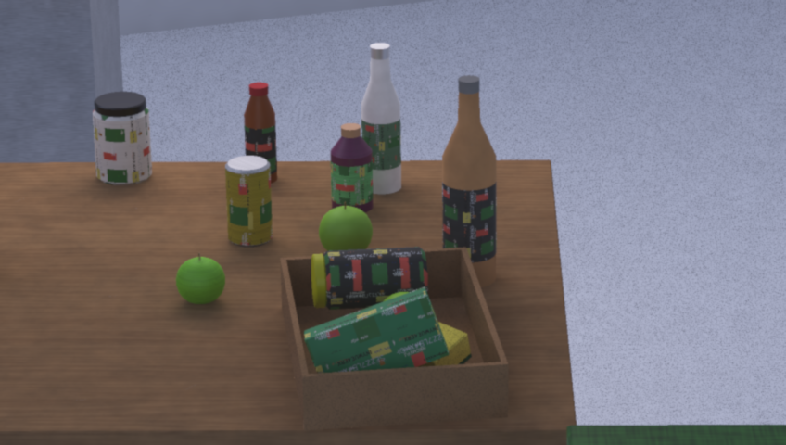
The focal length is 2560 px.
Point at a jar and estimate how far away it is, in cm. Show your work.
Pixel: (366, 275)
Edges: (311, 281), (426, 275)
Span in pixels = sqrt((426 - 311)^2 + (281 - 275)^2) = 115 px
Real span: about 15.4 cm
Distance = focal length * real span / span in pixels = 2560 * 15.4 / 115 = 342.8 cm
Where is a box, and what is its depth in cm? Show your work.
Pixel: (379, 336)
Edges: (314, 365), (436, 321)
Span in pixels = sqrt((436 - 314)^2 + (365 - 321)^2) = 130 px
Real span: about 16.4 cm
Distance = focal length * real span / span in pixels = 2560 * 16.4 / 130 = 323.0 cm
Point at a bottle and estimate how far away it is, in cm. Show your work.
Pixel: (260, 127)
Edges: (245, 133), (276, 132)
Span in pixels = sqrt((276 - 245)^2 + (133 - 132)^2) = 31 px
Real span: about 4.7 cm
Distance = focal length * real span / span in pixels = 2560 * 4.7 / 31 = 388.1 cm
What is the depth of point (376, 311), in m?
3.24
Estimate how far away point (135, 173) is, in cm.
400.8
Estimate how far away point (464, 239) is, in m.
3.60
